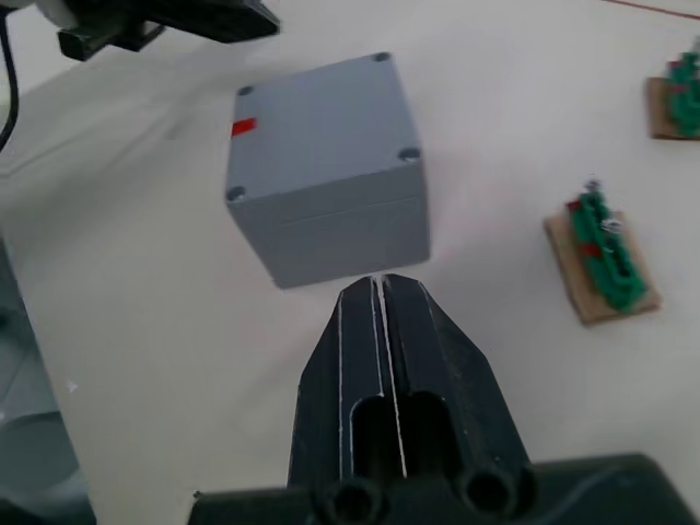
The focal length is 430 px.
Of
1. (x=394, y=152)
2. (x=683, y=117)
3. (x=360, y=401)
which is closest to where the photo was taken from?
(x=360, y=401)

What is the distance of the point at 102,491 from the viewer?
14.7cm

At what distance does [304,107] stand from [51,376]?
152 mm

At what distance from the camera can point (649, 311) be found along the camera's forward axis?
0.16 m

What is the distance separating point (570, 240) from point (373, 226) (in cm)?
8.0

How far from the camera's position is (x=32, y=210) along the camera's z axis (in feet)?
0.81

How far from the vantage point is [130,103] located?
29.8 cm

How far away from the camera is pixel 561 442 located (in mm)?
136

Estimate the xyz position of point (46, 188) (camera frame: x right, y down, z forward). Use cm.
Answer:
(-18.3, -4.3, 25.5)

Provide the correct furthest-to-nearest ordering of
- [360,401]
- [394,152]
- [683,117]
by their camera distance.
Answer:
[683,117]
[394,152]
[360,401]

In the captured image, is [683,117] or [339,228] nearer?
[339,228]

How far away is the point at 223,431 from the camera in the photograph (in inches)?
6.01

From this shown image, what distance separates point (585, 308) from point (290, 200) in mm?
112

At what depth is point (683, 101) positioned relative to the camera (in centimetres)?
19.4

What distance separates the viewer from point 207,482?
143 millimetres

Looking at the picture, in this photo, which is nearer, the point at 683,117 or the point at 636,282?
the point at 636,282

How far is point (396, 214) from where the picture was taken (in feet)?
0.50

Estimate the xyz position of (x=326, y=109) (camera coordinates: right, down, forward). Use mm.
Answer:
(-9, -57, 163)

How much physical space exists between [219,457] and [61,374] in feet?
0.27

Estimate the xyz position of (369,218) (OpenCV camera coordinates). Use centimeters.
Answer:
(0.7, -1.5, 15.3)

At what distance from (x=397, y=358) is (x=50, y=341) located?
0.18m

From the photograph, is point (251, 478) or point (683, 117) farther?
point (683, 117)

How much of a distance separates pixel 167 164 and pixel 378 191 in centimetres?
16.2
